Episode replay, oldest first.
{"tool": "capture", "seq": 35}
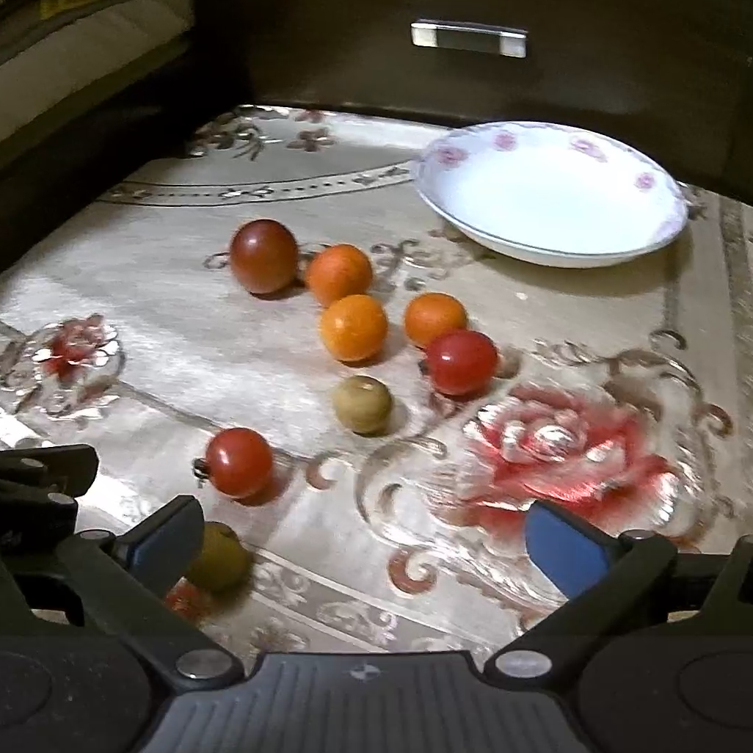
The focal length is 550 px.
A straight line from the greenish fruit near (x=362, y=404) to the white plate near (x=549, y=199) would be 219 millimetres long.
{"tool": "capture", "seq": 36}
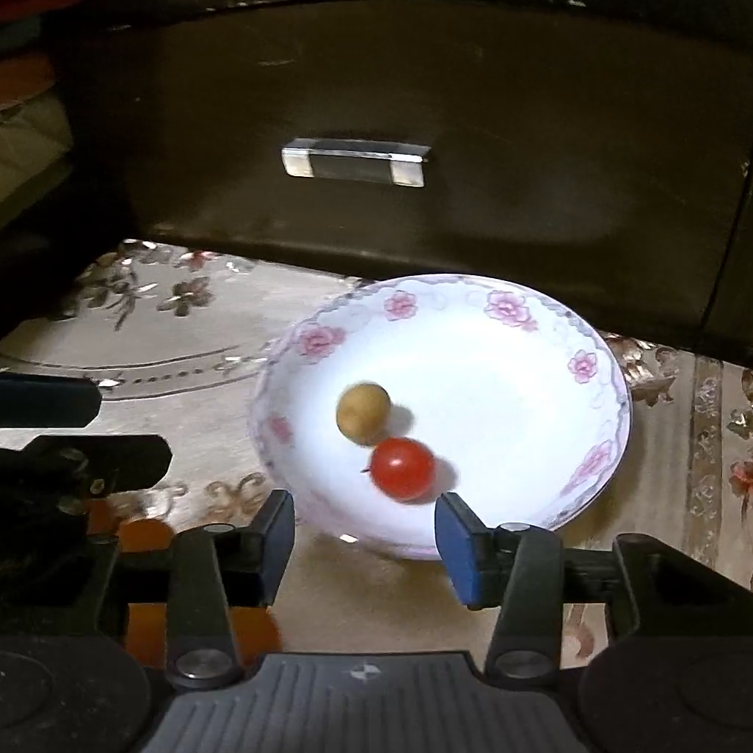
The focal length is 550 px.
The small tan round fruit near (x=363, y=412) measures 25 millimetres across.
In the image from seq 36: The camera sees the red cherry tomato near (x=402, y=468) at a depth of 226 millimetres.
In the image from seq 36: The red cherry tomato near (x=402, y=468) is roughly 30 millimetres across.
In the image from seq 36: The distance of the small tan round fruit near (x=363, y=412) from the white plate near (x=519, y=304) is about 112 millimetres.
